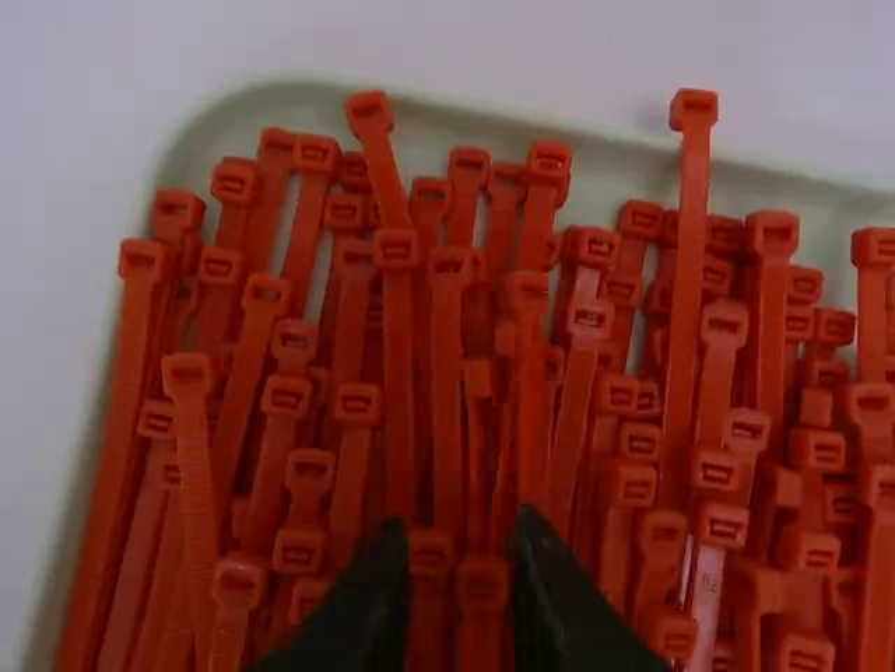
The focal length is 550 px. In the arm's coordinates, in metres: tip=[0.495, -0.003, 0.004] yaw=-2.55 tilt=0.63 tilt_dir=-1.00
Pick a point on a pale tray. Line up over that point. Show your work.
Pale tray: pixel (225, 118)
Where the gripper would land: (461, 527)
Offset right in the image ≈ -0.053 m
Offset up in the image ≈ 0.089 m
Image right, in the arm's axes = (cos(yaw), sin(yaw)) = (cos(-2.55), sin(-2.55)) = (-0.830, -0.558)
Image up, in the arm's axes = (-sin(yaw), cos(yaw)) = (0.558, -0.830)
Move = offset right * image right + offset up * image up = -0.053 * (-0.830, -0.558) + 0.089 * (0.558, -0.830) = (0.094, -0.044) m
New position = tip + move = (0.495, -0.003) + (0.094, -0.044) = (0.589, -0.047) m
Length of the move = sqrt(0.094^2 + (-0.044)^2) = 0.104 m
Lined up already (within 0.02 m)? 0.104 >= 0.02, so no
